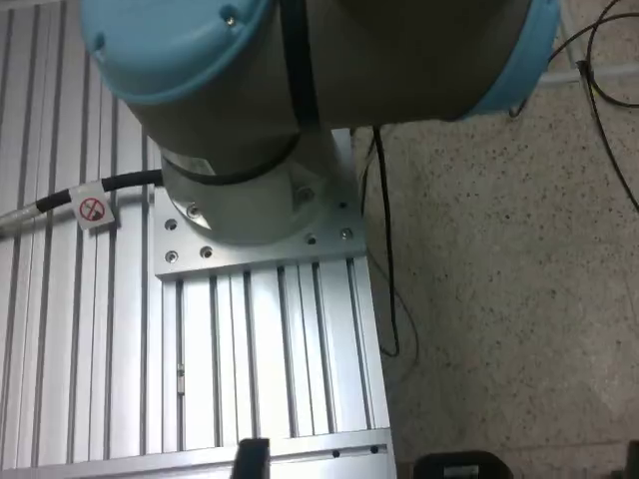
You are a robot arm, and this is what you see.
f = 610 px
(1) Quick one: the point at [302, 310] or the point at [487, 80], which is farther out from the camera?
Solution: the point at [302, 310]
